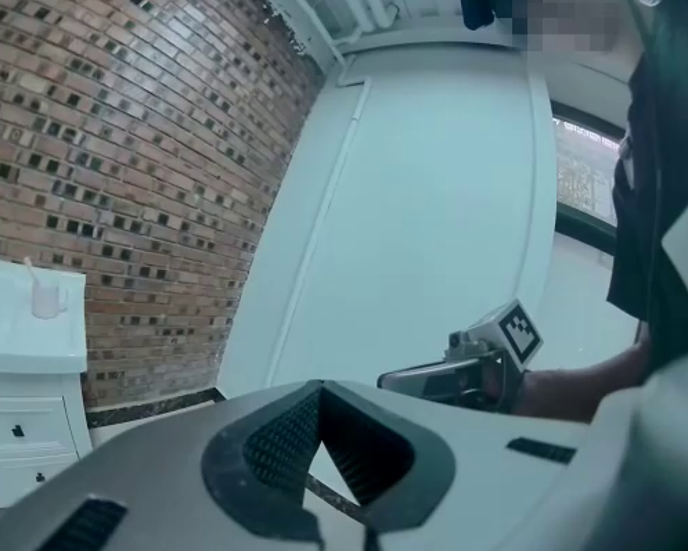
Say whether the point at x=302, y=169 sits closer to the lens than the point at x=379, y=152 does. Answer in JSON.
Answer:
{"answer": false}
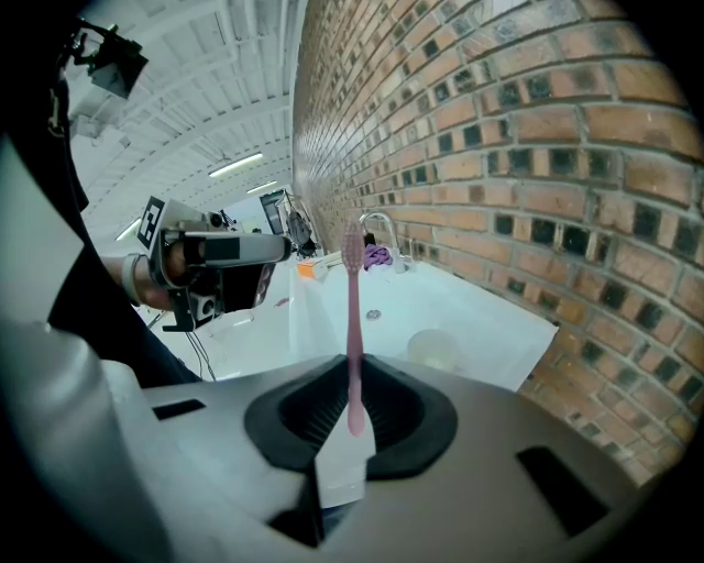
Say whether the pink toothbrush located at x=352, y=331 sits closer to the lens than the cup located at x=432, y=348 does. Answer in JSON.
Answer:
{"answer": true}
